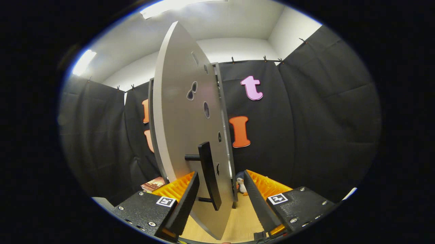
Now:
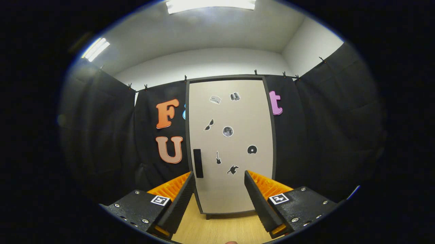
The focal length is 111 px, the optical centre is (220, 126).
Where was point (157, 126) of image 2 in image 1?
[144, 121]
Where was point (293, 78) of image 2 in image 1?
[276, 62]
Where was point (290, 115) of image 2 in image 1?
[272, 100]
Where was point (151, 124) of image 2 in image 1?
[139, 120]
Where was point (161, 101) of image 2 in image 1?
[146, 97]
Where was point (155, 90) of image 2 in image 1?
[141, 89]
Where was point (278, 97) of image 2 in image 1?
[257, 82]
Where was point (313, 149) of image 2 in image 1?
[301, 136]
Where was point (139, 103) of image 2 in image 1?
[128, 102]
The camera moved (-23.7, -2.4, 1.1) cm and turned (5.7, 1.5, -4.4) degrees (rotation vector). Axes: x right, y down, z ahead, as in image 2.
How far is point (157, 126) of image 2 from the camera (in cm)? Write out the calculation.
Same point in image 1: (144, 121)
Lens distortion: too large to triangulate
Estimated depth ≈ 98.6 cm
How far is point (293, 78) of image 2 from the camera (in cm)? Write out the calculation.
Same point in image 1: (276, 62)
Lens distortion: too large to triangulate
Estimated depth ≈ 113.6 cm
